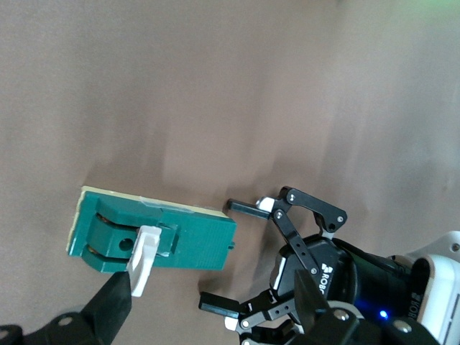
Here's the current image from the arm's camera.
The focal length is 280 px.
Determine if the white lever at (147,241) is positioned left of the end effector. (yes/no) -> yes
